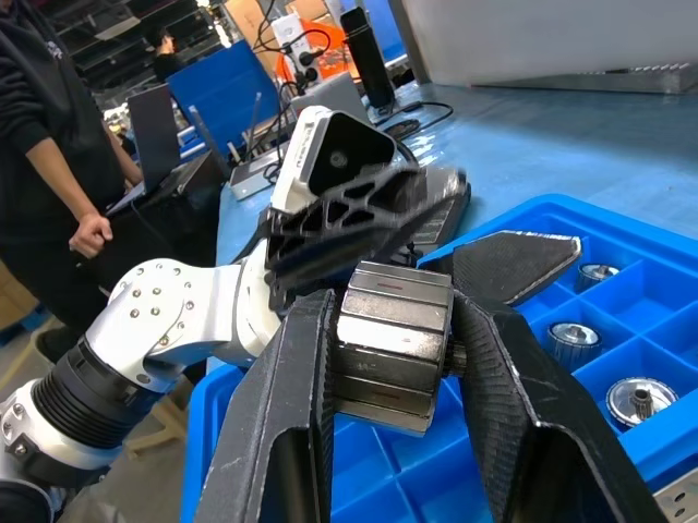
In camera coordinates, the bright blue compartment tray seen at [611, 328] has a depth of 10.2 inches.
The camera depth at point [273, 377] is 2.7 inches.
Point [79, 450] has a depth from the camera of 8.8 inches.
Looking through the camera, point [206, 497] is about 2.2 inches away.
